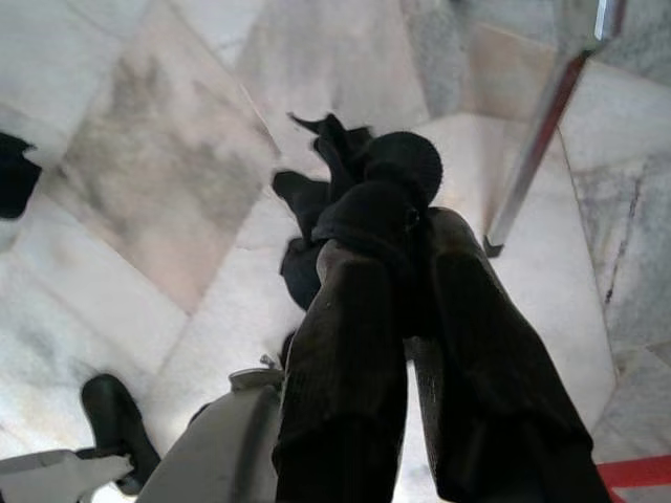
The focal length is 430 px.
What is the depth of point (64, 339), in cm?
67.5
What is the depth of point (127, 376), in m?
0.673
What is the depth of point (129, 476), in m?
0.628
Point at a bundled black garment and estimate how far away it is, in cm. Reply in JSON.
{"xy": [13, 161], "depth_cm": 64.0}
